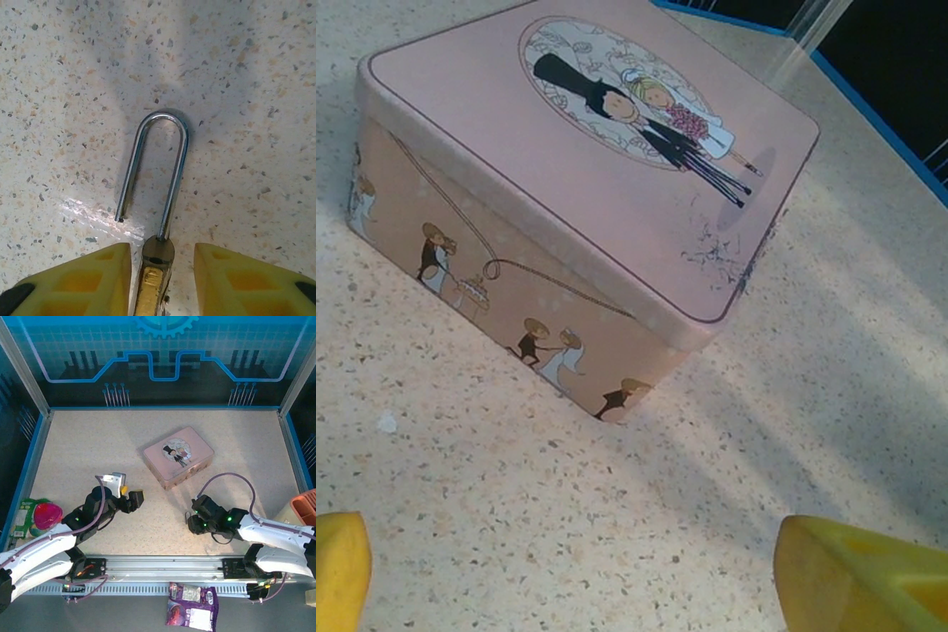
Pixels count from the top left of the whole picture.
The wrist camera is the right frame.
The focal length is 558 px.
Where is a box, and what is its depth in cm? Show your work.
Position in the image: (578, 172)
Opposite edges: (400, 45), (740, 295)
Size in the image = √((740 - 400)² + (295 - 45)²) = 422 px
Actual size ≈ 17.6 cm
Depth = focal length · actual size / size in the image = 558 · 17.6 / 422 = 23.3 cm
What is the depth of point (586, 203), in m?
0.221
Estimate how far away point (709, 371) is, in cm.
31.9
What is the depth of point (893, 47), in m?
0.700
